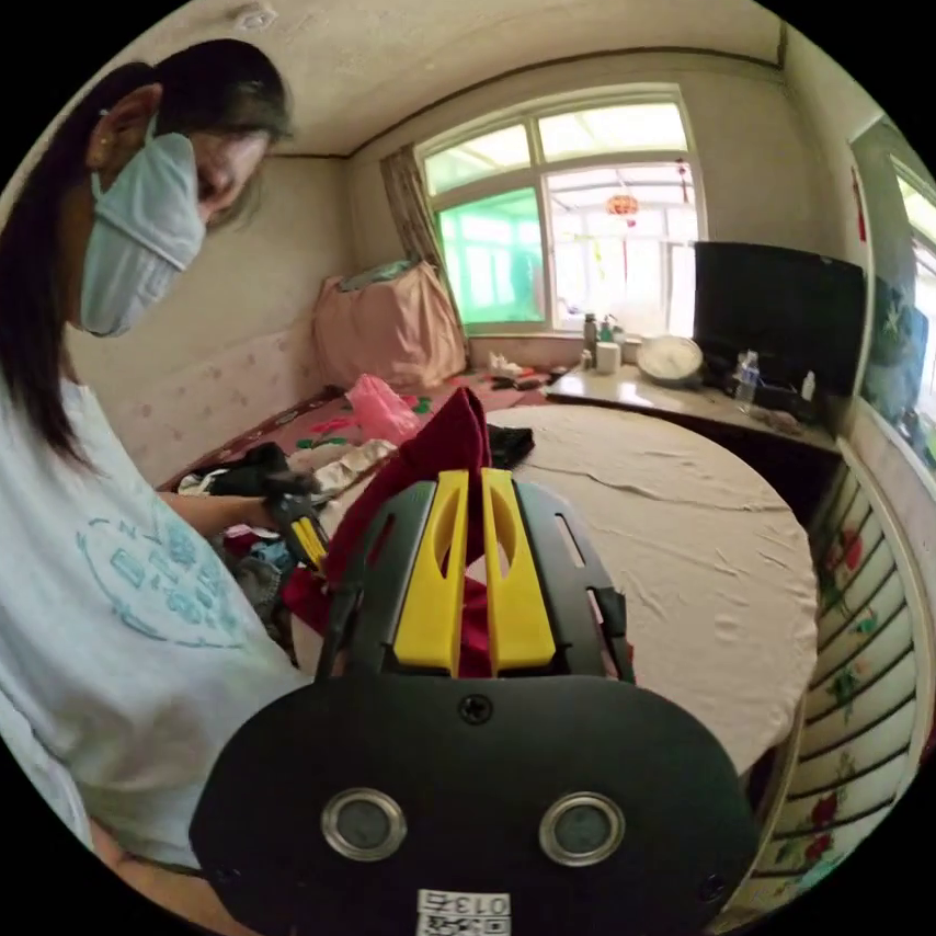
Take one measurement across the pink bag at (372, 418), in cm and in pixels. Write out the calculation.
Physical size ≈ 21.0 cm
Edges: (360, 431), (397, 395)
Apparent size = √((397 − 360)² + (431 − 395)²) = 52 px
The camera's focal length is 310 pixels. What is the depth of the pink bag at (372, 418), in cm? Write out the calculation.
Distance = focal length × physical size / apparent size = 310 × 21.0 / 52 = 125.2 cm
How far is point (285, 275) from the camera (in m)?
1.720
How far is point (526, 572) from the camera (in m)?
0.077
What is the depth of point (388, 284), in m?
1.643
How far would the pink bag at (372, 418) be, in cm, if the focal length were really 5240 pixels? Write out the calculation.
Distance = focal length × physical size / apparent size = 5240 × 21.0 / 52 = 2116.2 cm
